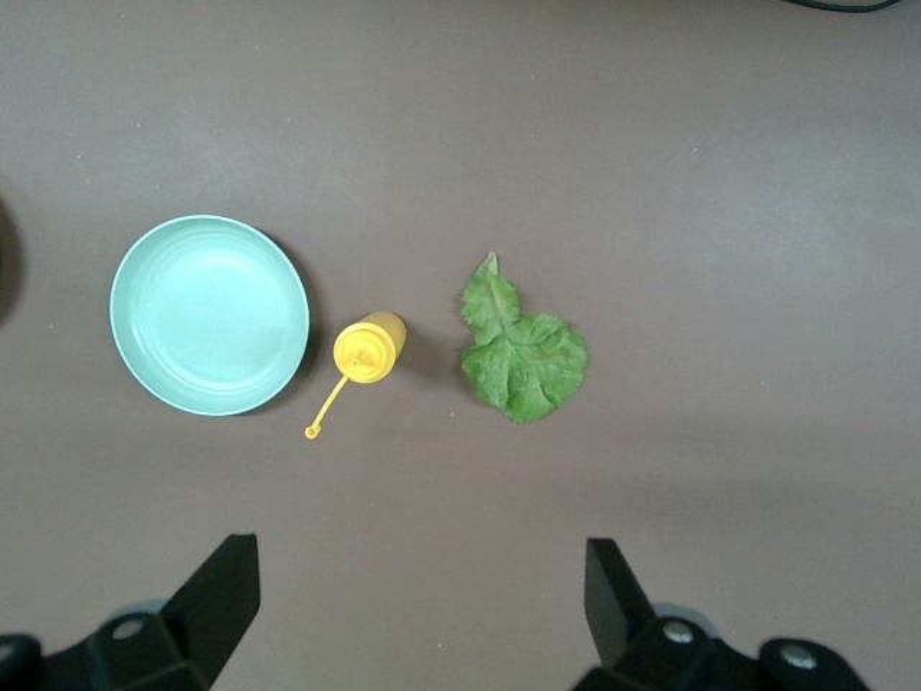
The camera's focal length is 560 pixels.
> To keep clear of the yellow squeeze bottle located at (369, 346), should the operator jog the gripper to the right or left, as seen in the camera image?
Right.
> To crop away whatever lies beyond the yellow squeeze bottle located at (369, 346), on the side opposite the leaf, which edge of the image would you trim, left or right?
Left.
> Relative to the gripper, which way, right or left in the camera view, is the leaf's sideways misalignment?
Right.
